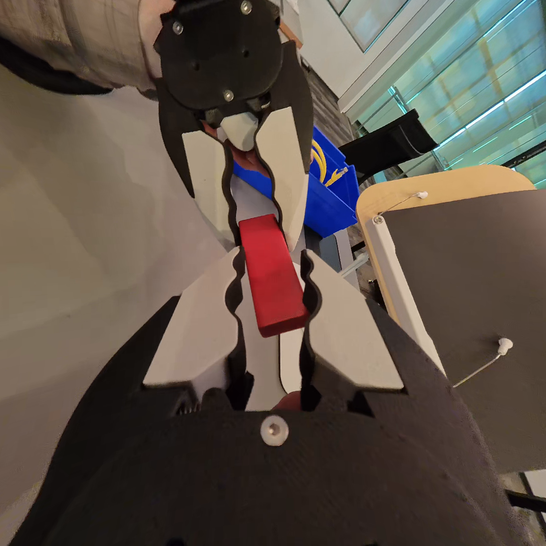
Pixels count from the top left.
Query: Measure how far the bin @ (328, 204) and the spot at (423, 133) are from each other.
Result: about 97.8 centimetres
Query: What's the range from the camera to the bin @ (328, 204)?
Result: about 45.9 centimetres
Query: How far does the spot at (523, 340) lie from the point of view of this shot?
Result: about 23.8 centimetres
